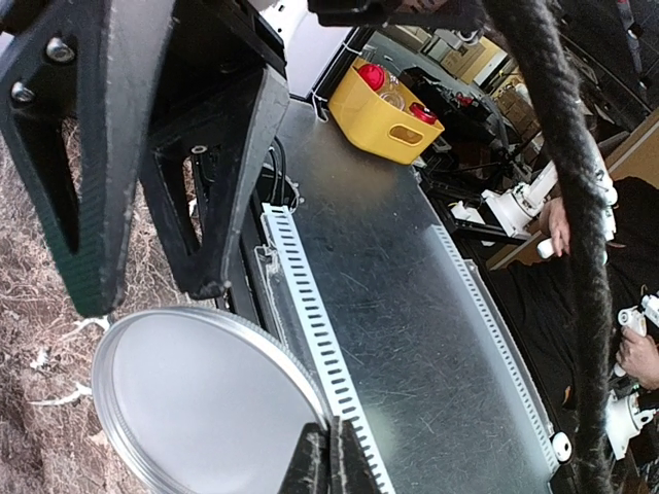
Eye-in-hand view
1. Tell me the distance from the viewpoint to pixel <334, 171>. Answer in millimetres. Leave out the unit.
595
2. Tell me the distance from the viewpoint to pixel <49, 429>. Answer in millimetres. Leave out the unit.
185
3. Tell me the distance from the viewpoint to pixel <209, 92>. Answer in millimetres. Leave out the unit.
114
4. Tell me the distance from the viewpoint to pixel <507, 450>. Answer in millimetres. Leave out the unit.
408
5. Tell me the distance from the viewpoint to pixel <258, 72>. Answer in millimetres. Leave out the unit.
108
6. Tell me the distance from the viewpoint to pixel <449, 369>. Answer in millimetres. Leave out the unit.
447
